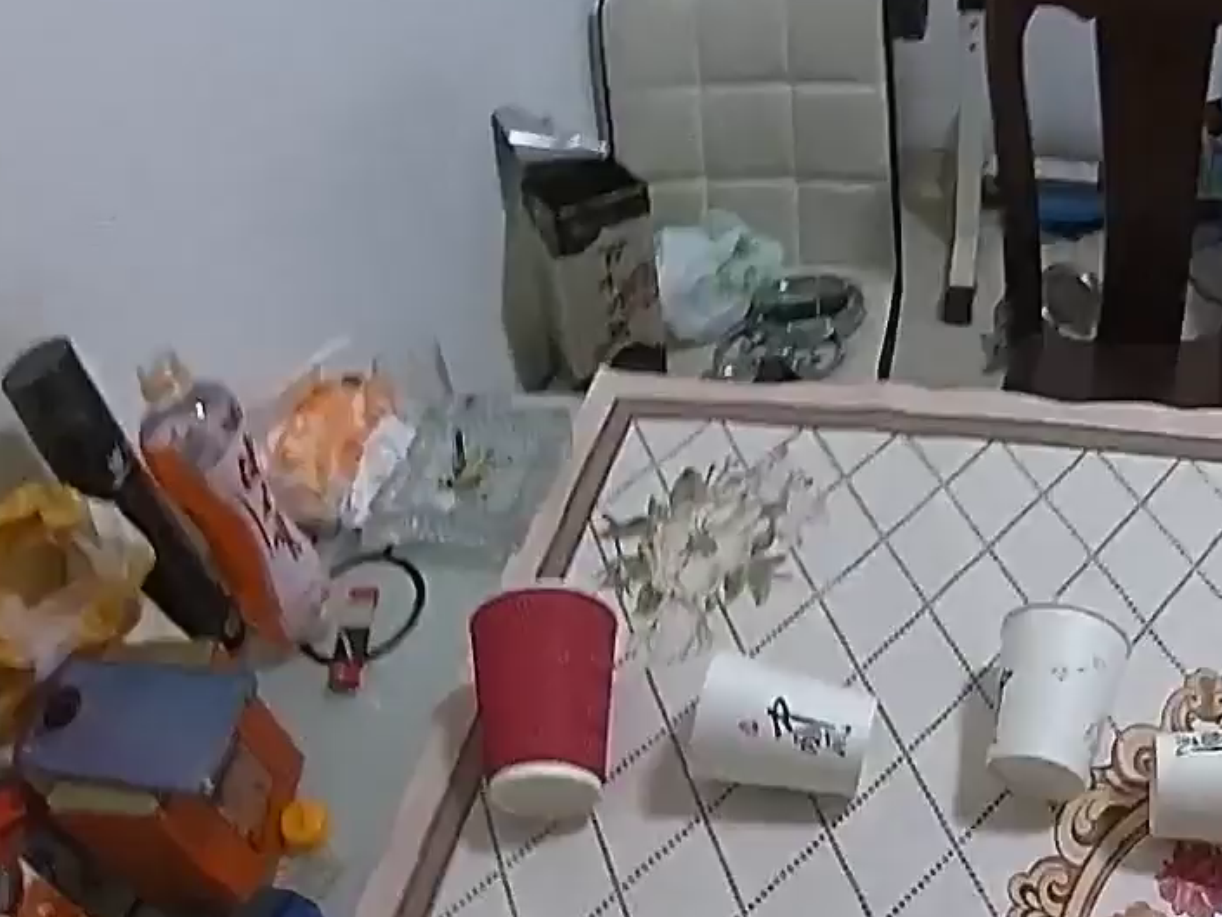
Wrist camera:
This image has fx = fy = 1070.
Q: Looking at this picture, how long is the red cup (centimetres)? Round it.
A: Around 14 cm.
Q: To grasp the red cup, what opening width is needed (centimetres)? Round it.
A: Around 8 cm.
